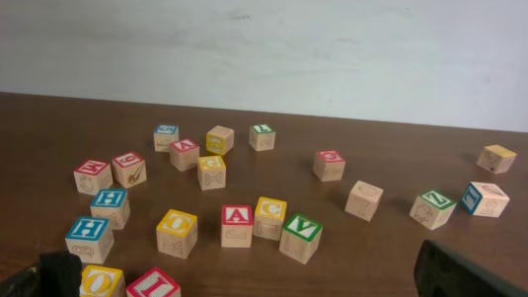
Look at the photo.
What left-right shift would put the TCP in line with the cube near <485, 199>? Tell me briefly.
Probably 0.291 m to the right.

How far ahead, along the approach direction, is the block near <177, 227> from the gripper fingers? Tell me briefly.
0.168 m ahead.

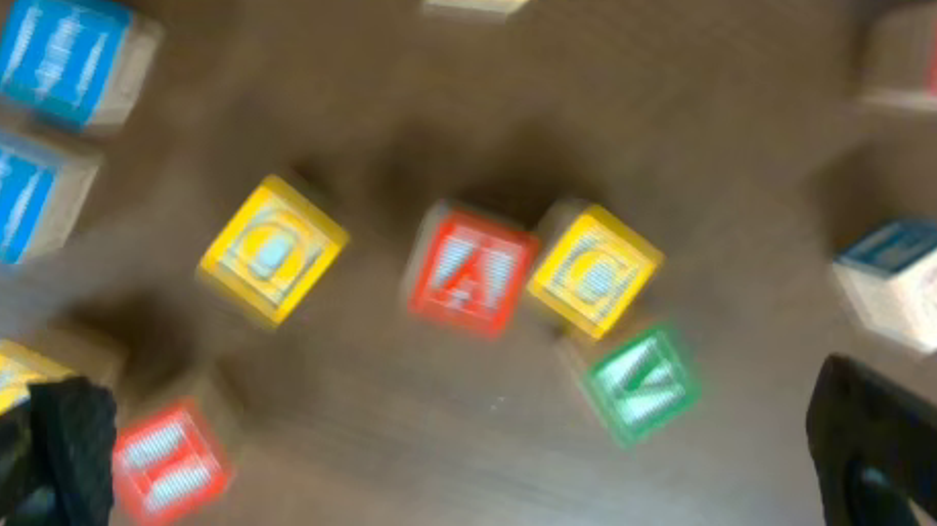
What left-right shift would put the TCP in line with the block near <915, 273>? Tell me briefly.
Probably 0.155 m to the right.

How far ahead, along the approach direction, is the block near <915, 273> from the gripper fingers? Tell me briefly.
0.108 m ahead.

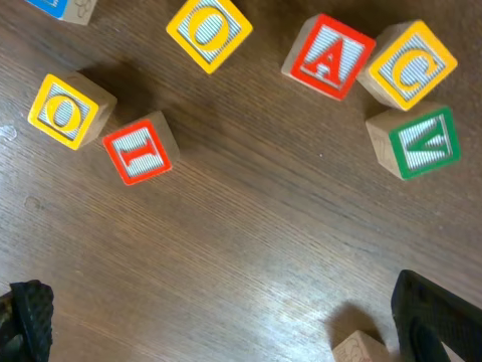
What left-right shift would put the TCP in line with the red-lettered cube near <142, 146>? Tell me briefly.
Probably 0.037 m to the left.

How far ahead, along the approach direction, is the red-lettered cube near <142, 146> from the gripper fingers? Tell me briefly.
0.094 m ahead.

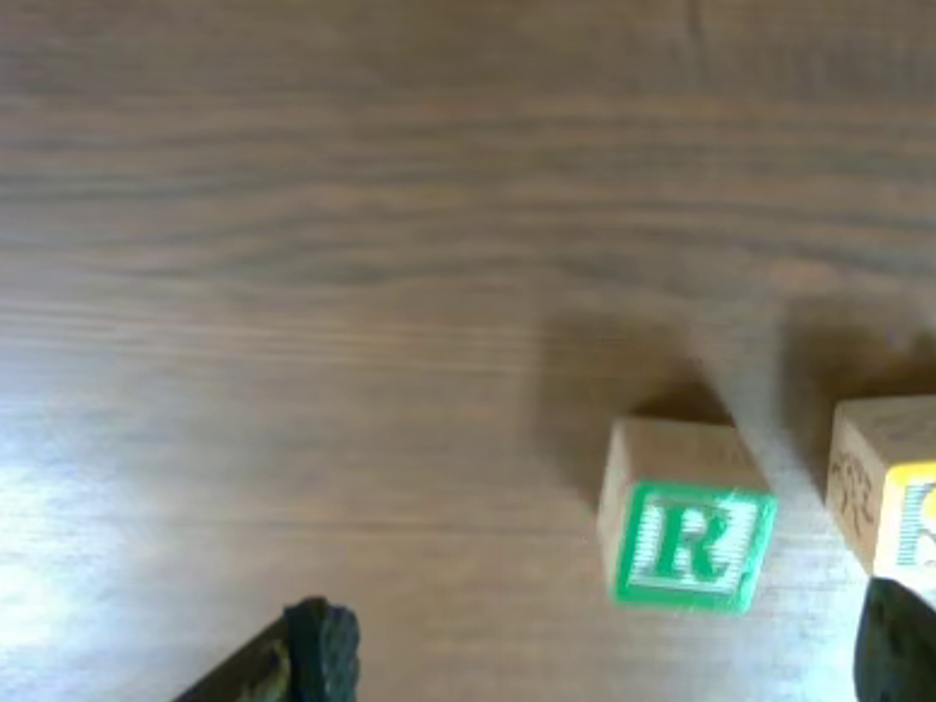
What left-right shift would put the TCP in line with the cube near <927, 467>? Tell me briefly.
Probably 0.070 m to the right.

How far ahead, along the approach direction, is the cube near <927, 467> from the gripper fingers? Tell me briefly.
0.059 m ahead.

